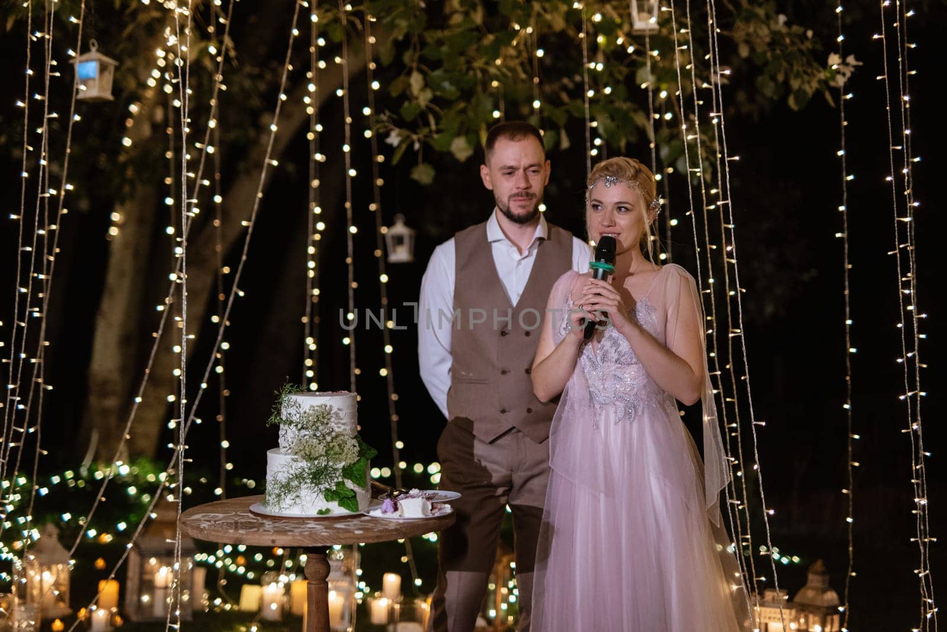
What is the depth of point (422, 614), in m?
4.16
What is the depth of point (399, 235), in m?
5.96
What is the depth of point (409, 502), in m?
2.48
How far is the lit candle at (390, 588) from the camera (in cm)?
434.0
